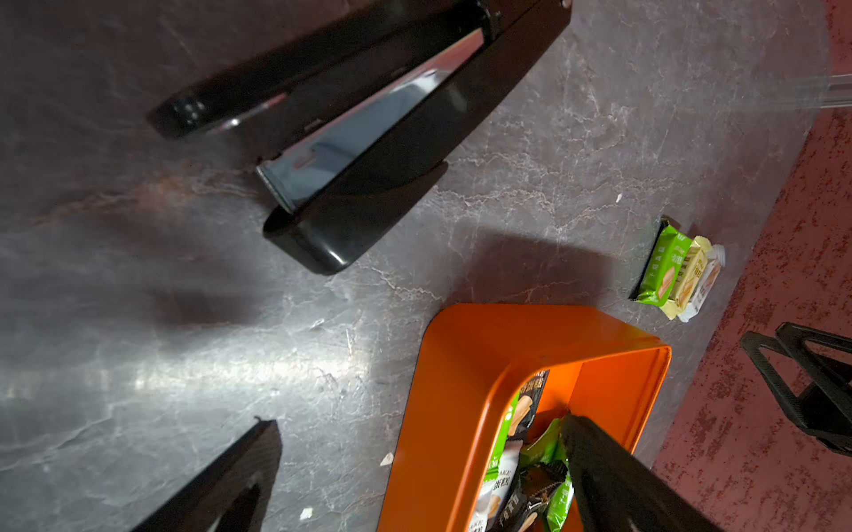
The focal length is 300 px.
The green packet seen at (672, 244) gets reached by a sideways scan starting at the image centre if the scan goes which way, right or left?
right
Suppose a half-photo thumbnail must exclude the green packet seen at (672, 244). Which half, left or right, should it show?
left
